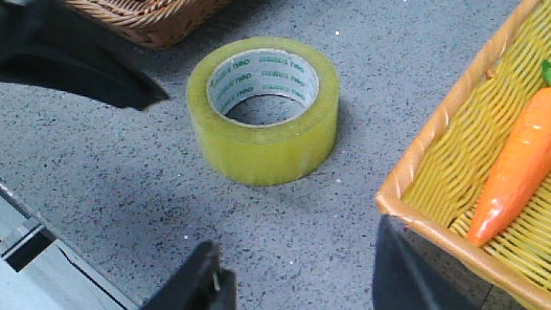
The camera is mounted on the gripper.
Wiping the photo from its right edge toward its left edge, which gets reached sooner, the tape at x=271, y=154 or the orange carrot at x=548, y=125?
A. the orange carrot B. the tape
A. the orange carrot
If I'm looking into the lens and want the orange carrot at x=548, y=125 moved next to the tape at x=271, y=154, do I move it to my right or left?
A. right B. left
A. right
